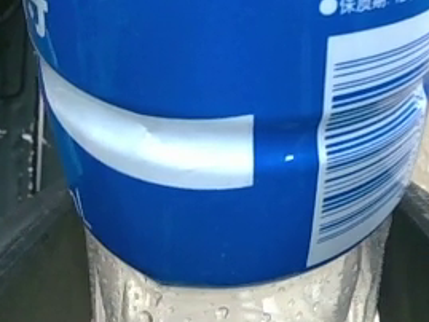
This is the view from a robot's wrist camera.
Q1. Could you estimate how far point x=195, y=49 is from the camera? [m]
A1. 0.070 m

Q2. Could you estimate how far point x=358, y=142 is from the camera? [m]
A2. 0.081 m

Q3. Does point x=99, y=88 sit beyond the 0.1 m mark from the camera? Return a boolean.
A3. false

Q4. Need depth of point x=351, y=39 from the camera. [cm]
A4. 7.1 cm

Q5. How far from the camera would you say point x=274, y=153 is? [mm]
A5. 78 mm

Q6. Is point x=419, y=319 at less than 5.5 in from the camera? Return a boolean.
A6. true

